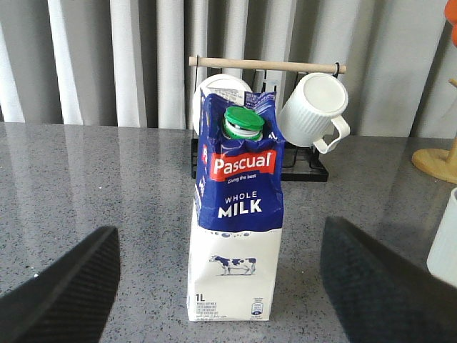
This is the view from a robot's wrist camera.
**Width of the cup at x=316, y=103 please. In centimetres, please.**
Just about 9.8 centimetres.

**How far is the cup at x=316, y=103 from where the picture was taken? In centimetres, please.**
About 49.3 centimetres.

